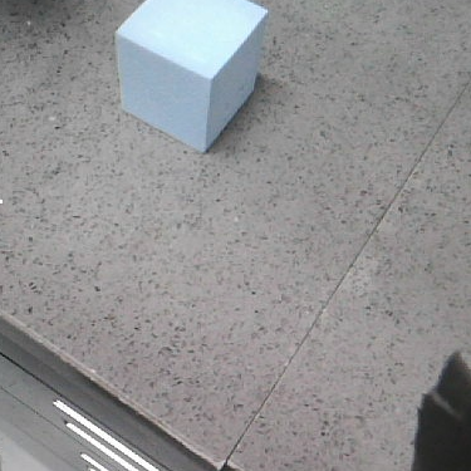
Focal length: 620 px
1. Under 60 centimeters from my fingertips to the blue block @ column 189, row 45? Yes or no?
yes
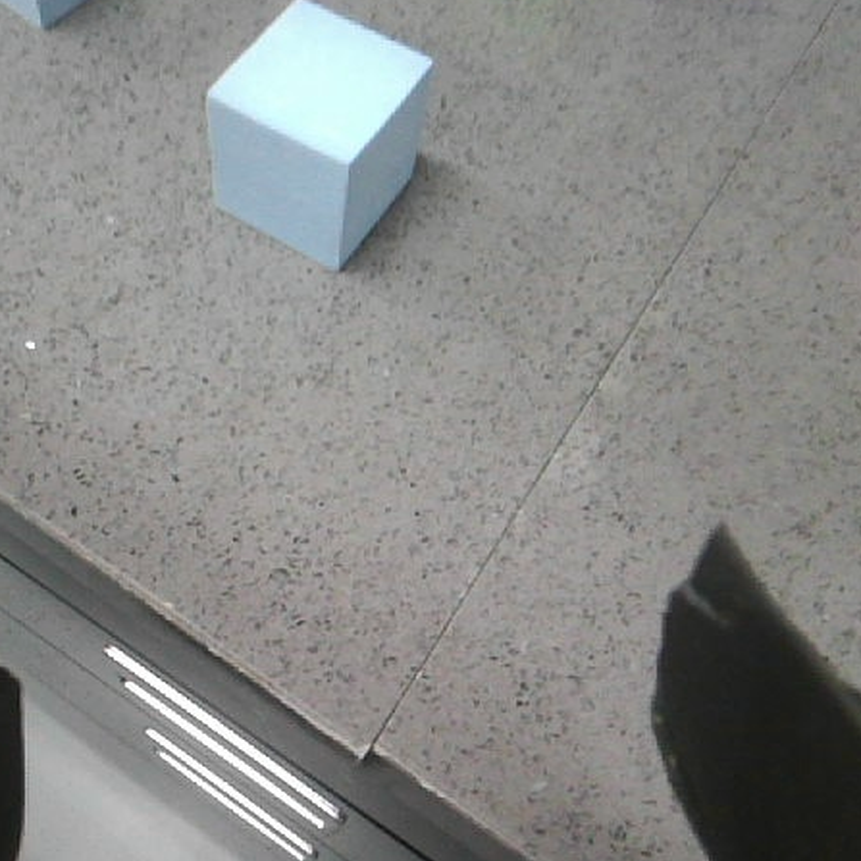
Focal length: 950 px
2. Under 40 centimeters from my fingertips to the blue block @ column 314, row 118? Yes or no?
yes
